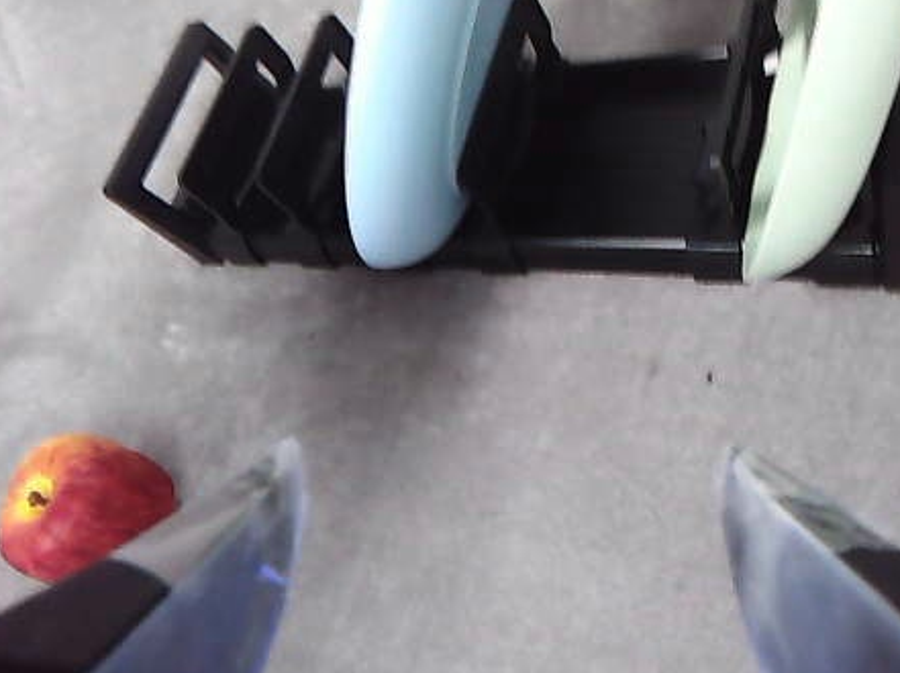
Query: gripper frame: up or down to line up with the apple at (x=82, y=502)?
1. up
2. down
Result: 2
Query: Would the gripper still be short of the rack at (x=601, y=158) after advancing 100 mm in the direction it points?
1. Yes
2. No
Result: 1
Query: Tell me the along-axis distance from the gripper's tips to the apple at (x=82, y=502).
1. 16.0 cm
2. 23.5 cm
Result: 2
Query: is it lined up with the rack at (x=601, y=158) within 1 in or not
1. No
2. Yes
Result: 1
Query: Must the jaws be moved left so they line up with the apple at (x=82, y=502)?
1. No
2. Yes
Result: 2
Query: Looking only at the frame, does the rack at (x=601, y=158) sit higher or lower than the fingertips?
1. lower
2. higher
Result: 2
